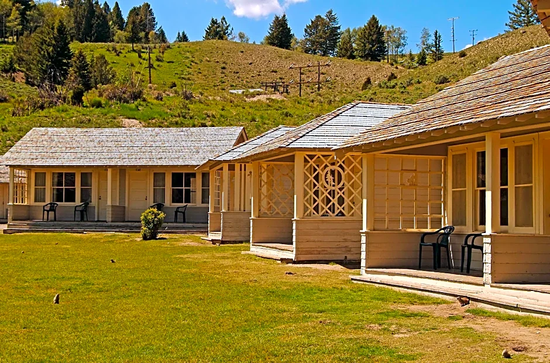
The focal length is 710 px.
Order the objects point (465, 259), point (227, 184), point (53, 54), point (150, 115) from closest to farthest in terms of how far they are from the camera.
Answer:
point (465, 259) → point (227, 184) → point (150, 115) → point (53, 54)

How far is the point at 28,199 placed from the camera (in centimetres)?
3150

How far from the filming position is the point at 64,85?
72625 mm

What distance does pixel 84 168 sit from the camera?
30781mm

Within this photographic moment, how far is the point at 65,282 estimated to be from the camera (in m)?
12.4

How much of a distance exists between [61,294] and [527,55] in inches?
377

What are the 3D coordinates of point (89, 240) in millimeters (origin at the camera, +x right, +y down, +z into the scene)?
(-6364, 2035, 24250)

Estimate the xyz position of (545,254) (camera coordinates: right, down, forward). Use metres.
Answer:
(3.78, 1.02, 9.92)

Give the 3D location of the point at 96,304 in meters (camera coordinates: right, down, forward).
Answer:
(-2.51, 1.74, 9.98)

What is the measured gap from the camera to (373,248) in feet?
41.9

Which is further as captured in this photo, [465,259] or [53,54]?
[53,54]

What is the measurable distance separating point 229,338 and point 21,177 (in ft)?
90.5

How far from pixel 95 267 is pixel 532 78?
30.8 feet

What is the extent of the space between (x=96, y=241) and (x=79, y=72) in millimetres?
50260

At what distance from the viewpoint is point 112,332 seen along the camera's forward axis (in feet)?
26.2

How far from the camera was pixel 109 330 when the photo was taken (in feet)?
26.7

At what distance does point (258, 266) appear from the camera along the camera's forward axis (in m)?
15.5

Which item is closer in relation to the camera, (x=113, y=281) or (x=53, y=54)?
(x=113, y=281)

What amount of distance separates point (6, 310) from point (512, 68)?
30.9 feet

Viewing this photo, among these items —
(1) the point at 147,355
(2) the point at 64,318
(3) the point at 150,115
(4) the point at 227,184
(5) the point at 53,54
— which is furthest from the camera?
(5) the point at 53,54

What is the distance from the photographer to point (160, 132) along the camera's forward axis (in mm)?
33594

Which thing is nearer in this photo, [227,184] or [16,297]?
[16,297]

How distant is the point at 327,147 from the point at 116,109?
1468 inches
